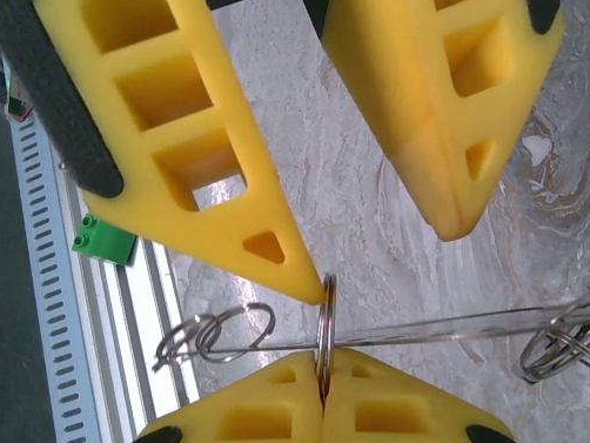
Input: Estimate depth: the spot at pixel (542, 37).
Output: 6.7 cm
Input: What's the spatial distance between the spot at pixel (542, 37) and the spot at pixel (373, 320)?
Output: 27.7 cm
Input: Camera-to-spot at pixel (373, 320) range?
Output: 32.6 cm
Input: How far do you reckon the spot at pixel (571, 179) is from the spot at pixel (520, 179)?
Output: 3.3 cm
Input: Estimate the distance from the camera to the spot at pixel (589, 424).
Output: 27.9 cm
